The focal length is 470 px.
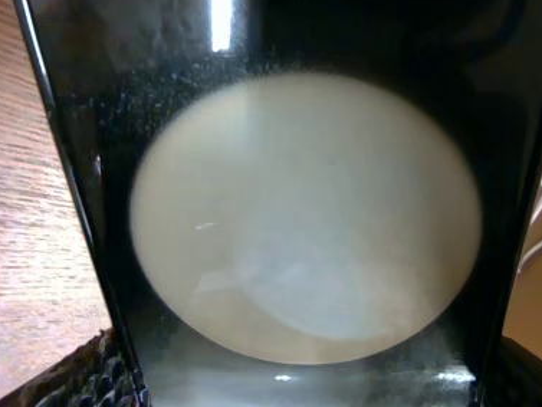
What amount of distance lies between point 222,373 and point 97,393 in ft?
0.076

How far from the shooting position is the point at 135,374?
0.092 m

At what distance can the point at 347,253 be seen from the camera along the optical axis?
0.079 metres

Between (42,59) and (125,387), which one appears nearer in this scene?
(42,59)

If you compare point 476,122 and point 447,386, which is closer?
point 476,122

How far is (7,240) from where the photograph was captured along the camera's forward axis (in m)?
0.167

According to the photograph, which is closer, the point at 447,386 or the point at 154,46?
the point at 154,46

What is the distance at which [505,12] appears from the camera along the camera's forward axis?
0.059 metres

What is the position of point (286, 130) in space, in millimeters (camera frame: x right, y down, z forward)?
(3, -11, 70)

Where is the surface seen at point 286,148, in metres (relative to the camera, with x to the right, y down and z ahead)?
(0.003, -0.008, 0.072)

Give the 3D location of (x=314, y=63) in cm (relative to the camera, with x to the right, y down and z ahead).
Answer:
(0.6, -2.0, 6.6)

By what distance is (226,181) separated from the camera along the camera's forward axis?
0.074m

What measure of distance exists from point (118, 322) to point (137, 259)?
0.60 inches

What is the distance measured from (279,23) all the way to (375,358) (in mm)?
63

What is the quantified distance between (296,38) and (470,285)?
2.01 inches

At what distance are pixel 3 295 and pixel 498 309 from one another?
0.171 metres

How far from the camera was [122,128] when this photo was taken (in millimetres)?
71

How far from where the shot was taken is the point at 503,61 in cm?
6.2

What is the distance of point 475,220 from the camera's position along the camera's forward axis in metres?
0.073

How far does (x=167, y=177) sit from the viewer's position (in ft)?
0.243

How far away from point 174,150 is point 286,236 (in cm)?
2.3
